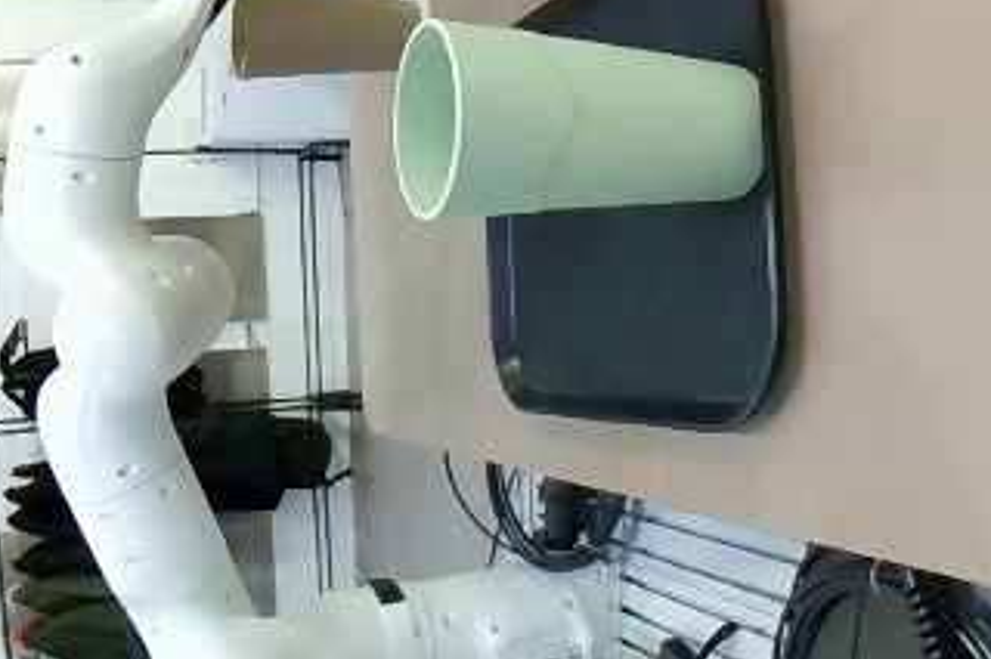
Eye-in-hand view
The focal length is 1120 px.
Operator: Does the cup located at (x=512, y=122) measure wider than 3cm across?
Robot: Yes
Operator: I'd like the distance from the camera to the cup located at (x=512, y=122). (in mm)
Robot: Approximately 440mm
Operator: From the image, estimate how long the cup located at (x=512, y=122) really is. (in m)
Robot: Approximately 0.172m
